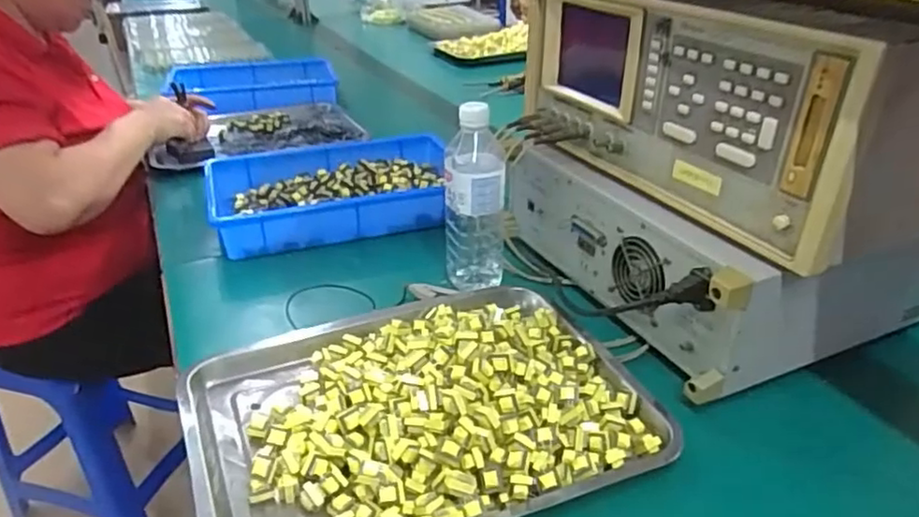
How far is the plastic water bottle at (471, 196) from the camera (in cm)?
72.8
